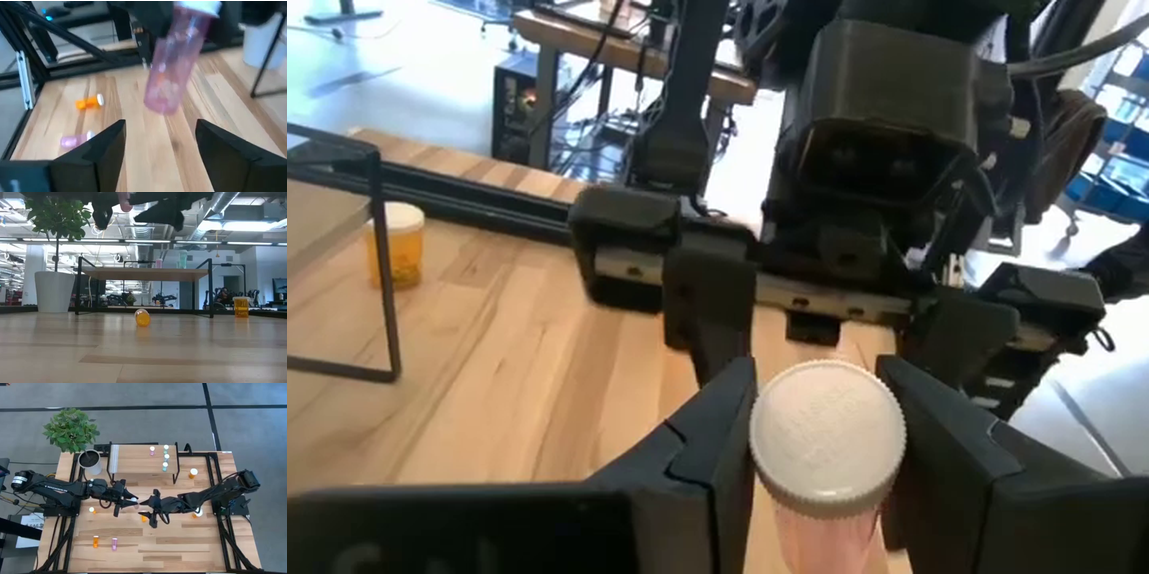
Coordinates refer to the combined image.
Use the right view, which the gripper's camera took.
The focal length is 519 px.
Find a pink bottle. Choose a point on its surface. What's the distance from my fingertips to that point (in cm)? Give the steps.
Where the fingertips would meet: at (813, 381), depth ≈ 11.0 cm
Pink bottle: at (825, 446), depth ≈ 8.0 cm
Forward = object depth − fingertip depth = 8.0 − 11.0 = -3.0 cm
Right of the fingertips ≈ -0.1 cm
Down from the fingertips ≈ 0.5 cm
Straight-line distance = √(forward² + right² + down²) = √((-3.0)² + (-0.1)² + 0.5²) = 3.0 cm
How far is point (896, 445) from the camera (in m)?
0.080
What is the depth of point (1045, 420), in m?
2.121
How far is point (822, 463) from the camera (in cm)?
7.8
